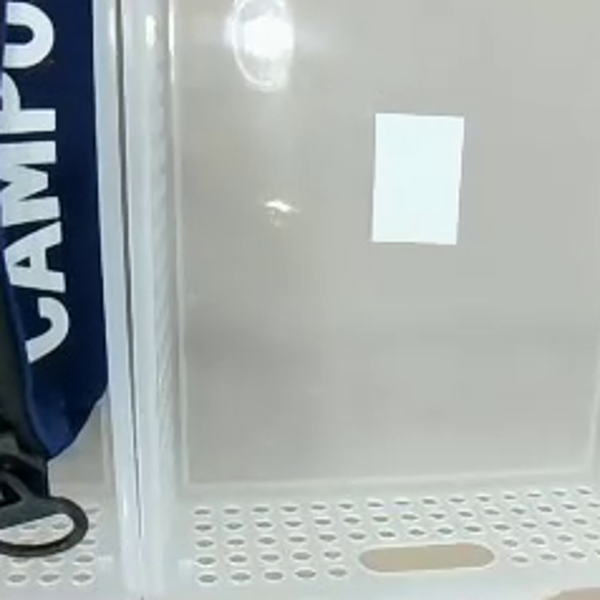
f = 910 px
approx. length of the small white label at column 419, row 144	49 millimetres.
